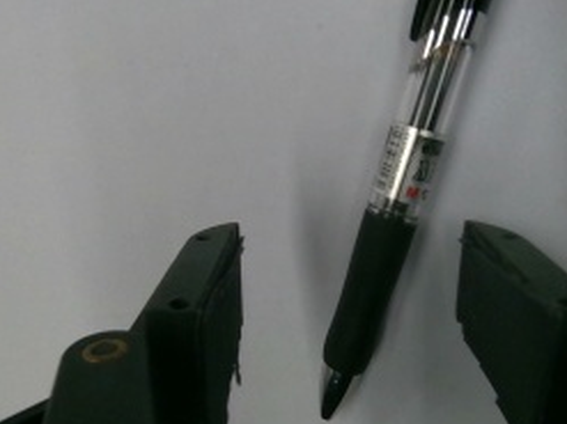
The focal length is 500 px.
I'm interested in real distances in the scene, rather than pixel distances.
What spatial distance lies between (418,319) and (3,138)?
0.147 meters

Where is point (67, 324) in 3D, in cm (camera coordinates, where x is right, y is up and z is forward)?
(-7.4, -3.9, 17.3)

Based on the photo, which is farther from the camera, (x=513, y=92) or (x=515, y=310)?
(x=513, y=92)

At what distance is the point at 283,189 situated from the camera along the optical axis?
130 mm

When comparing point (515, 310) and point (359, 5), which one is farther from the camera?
point (359, 5)

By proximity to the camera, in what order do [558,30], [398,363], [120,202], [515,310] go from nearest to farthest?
[515,310] → [558,30] → [398,363] → [120,202]

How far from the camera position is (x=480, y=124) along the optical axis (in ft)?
0.350

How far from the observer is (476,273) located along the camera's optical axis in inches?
3.39

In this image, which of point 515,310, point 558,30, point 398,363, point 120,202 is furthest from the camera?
point 120,202

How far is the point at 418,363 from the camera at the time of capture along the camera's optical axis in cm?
12.0

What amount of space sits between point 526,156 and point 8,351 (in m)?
0.189

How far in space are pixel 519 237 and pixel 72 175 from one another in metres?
0.132

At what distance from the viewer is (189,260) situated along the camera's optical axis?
87mm

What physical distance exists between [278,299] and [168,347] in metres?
0.066

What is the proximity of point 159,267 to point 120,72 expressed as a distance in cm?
5.8

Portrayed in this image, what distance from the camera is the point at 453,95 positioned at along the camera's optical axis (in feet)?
0.338

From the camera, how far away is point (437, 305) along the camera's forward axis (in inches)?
4.58

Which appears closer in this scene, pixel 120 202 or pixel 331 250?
pixel 331 250

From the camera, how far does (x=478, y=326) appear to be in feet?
0.284

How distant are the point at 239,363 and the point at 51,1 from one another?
12.2 centimetres

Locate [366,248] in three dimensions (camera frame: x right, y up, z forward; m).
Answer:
(0.019, -0.008, 0.111)

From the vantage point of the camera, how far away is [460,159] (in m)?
0.109

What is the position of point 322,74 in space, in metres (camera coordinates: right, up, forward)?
(0.010, 0.033, 0.121)
